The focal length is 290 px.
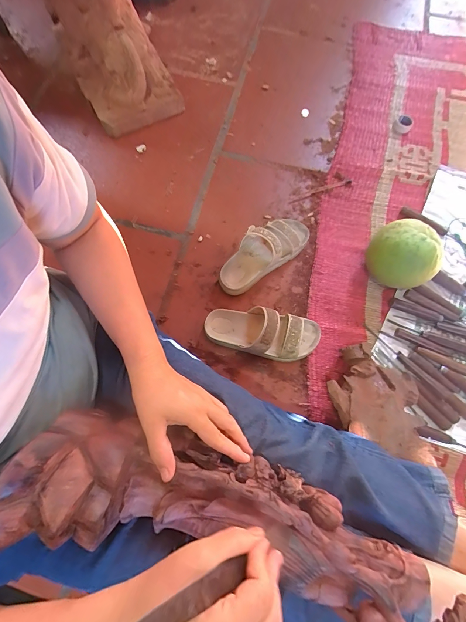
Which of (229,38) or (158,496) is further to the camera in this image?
(229,38)

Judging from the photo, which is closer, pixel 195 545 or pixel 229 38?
pixel 195 545

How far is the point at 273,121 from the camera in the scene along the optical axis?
31.32 inches

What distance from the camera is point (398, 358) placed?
0.58 meters

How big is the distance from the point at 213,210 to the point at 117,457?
1.867ft

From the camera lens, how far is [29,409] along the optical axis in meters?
0.29

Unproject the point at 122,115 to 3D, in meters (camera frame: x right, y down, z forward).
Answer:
(-0.271, -0.477, 0.711)

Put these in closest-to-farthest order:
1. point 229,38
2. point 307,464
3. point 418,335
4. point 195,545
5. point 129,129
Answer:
point 195,545
point 307,464
point 418,335
point 129,129
point 229,38

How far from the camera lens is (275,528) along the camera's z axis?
0.975 feet

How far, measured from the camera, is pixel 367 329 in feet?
1.99

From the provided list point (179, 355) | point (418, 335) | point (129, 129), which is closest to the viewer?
point (179, 355)

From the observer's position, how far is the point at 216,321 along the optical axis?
1.905 ft

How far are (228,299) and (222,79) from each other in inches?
25.80

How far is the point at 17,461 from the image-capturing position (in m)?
0.25

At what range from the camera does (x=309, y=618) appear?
32.0cm

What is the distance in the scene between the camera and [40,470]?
0.845 ft

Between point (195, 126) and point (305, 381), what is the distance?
69.6 cm

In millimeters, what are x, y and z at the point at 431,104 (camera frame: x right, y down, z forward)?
(546, -567, 800)

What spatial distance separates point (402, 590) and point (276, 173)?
0.78 metres

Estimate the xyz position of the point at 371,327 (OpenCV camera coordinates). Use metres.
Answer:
(0.290, 0.034, 0.609)

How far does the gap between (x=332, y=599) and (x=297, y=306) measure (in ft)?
1.47

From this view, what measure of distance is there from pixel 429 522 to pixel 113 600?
0.38 m

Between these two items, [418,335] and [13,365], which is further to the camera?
[418,335]
